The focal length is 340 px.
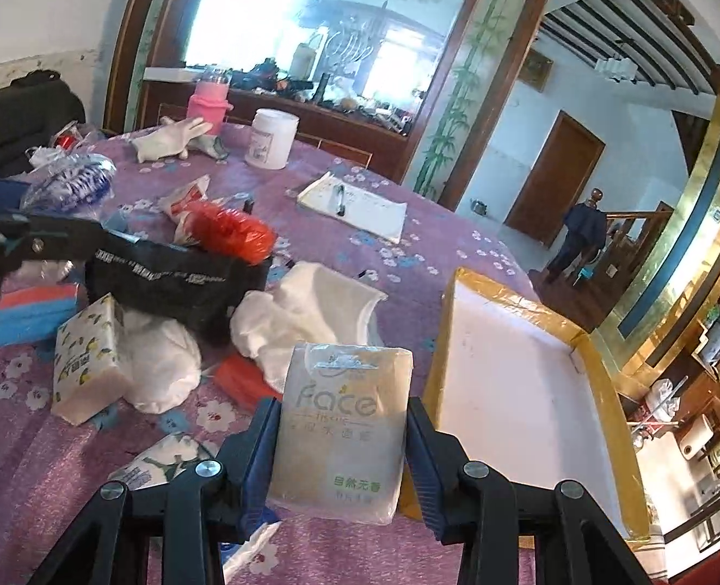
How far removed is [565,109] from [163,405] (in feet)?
17.584

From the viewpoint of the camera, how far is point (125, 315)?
189 mm

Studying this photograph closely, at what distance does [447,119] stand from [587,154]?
13.943 ft

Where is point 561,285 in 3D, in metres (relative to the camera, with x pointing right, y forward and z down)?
(2.029, 2.932, -0.106)

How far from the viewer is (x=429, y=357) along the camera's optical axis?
1.026ft

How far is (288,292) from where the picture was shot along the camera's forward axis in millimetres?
223

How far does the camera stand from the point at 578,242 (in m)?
2.629

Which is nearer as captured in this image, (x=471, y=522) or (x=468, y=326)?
(x=471, y=522)

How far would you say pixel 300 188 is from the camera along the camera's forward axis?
0.554 metres

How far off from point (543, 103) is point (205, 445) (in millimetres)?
5197

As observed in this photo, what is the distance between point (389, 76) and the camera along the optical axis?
1177mm

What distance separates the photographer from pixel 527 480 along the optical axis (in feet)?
0.713

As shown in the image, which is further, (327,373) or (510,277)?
(510,277)

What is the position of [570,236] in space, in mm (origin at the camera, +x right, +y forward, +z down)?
(1993, 2691, -563)

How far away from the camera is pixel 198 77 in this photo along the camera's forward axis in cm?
110.6

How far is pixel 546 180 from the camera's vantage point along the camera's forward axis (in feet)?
13.882

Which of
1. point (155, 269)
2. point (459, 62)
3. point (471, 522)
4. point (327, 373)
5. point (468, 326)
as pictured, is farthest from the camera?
point (459, 62)

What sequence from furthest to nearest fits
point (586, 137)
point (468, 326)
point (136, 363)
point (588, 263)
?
point (586, 137), point (588, 263), point (468, 326), point (136, 363)

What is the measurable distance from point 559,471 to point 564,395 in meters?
0.117

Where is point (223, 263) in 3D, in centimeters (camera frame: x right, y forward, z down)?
(-8.8, 20.4, -2.0)

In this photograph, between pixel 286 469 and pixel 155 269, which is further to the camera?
pixel 155 269

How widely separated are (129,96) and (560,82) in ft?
16.274

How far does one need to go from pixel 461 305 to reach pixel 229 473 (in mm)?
383
